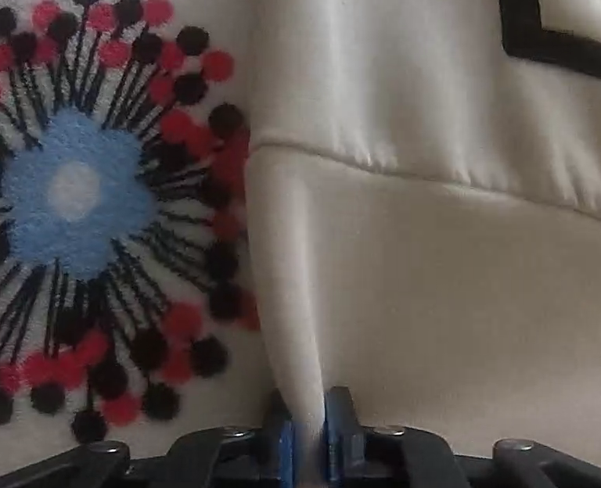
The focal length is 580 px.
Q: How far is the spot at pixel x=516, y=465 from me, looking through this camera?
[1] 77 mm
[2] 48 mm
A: 1
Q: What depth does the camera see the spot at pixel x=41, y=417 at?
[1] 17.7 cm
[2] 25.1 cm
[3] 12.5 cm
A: 3
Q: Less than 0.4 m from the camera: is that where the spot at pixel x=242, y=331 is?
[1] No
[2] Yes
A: 2
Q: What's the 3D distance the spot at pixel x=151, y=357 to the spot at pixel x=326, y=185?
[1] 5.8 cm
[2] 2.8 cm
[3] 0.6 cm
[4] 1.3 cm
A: 1
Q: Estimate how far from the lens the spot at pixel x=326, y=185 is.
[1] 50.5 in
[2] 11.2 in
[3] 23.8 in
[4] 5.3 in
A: 4
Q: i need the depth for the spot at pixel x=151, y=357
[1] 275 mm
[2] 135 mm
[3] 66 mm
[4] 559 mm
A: 2
